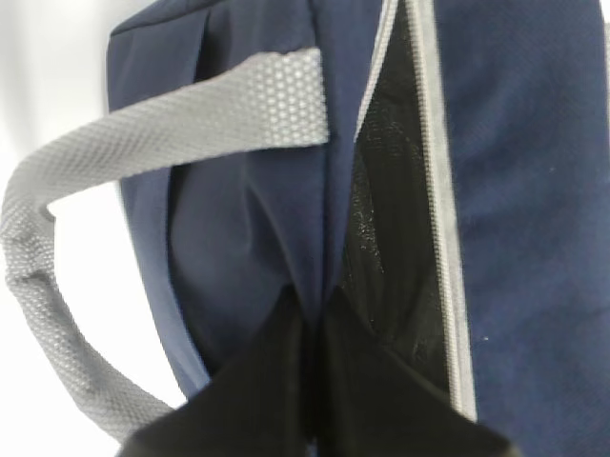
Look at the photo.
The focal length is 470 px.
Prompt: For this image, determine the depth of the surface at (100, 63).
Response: Around 29.2 cm.

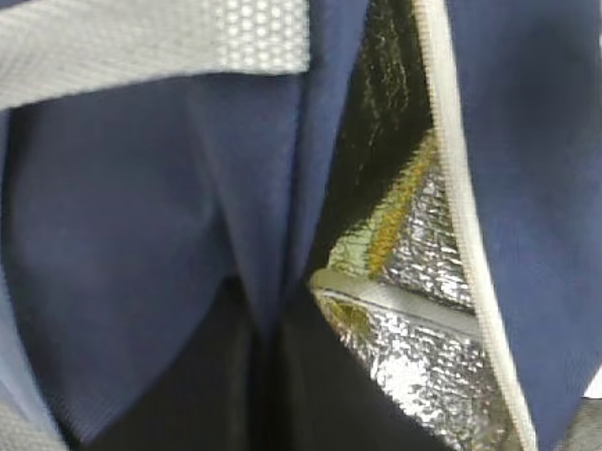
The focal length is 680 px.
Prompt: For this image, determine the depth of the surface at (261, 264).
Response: Around 10.9 cm.

